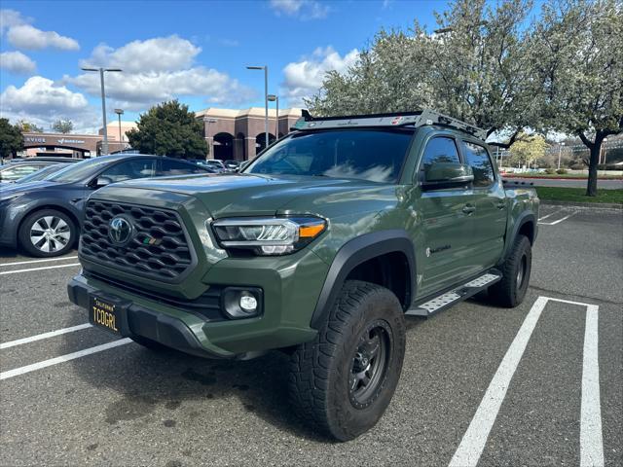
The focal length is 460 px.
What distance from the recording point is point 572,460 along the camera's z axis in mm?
2559

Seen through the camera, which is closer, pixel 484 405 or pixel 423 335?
pixel 484 405

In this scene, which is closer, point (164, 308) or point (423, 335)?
point (164, 308)

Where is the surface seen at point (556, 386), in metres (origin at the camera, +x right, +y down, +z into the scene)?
(1.79, 1.12, 3.41)

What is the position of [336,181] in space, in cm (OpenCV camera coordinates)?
(16, -35, 308)

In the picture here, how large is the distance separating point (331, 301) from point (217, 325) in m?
0.59

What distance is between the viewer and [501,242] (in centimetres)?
481

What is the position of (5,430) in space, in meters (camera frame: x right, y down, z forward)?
(-1.77, 1.14, 2.69)

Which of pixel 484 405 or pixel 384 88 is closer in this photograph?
pixel 484 405

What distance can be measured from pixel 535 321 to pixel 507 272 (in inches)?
22.5

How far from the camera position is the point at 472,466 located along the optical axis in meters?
2.48

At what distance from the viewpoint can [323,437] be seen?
2.64 meters

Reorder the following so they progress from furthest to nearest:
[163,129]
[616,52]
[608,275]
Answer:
[163,129], [616,52], [608,275]

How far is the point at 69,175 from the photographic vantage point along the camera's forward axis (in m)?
7.56

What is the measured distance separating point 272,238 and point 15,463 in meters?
1.77

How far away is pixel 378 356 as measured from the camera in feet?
9.42

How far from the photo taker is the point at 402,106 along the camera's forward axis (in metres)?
18.6

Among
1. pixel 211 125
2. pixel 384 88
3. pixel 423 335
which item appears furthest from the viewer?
pixel 211 125

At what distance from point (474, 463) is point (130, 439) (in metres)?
1.90

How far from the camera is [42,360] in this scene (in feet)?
11.9

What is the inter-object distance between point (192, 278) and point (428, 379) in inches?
80.8

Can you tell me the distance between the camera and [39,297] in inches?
205

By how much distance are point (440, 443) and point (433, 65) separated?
17554mm
